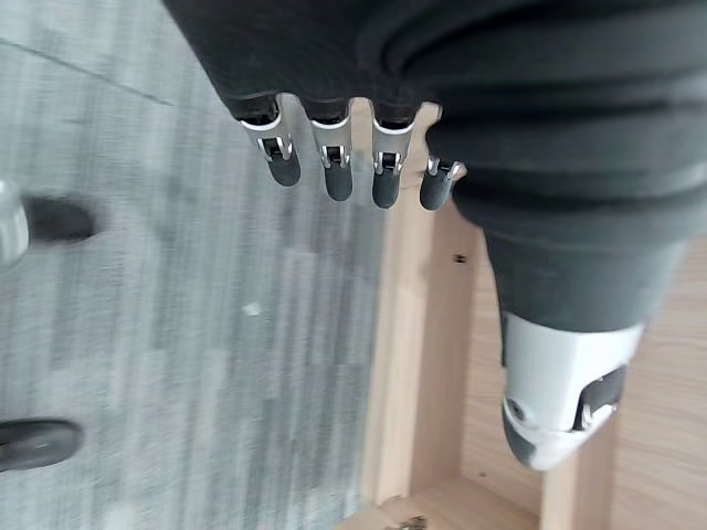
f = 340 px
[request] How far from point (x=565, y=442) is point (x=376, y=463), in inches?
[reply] Close to 32.8 inches.
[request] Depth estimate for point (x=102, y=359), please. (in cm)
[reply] That's 51.7 centimeters.
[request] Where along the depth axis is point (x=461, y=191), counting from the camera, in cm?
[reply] The depth is 6.5 centimeters.
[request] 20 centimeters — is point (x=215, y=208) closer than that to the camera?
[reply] No
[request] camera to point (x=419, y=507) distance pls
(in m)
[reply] I'd say 0.815 meters.
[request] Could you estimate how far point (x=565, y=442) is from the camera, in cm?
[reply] 7.3 centimeters or so.
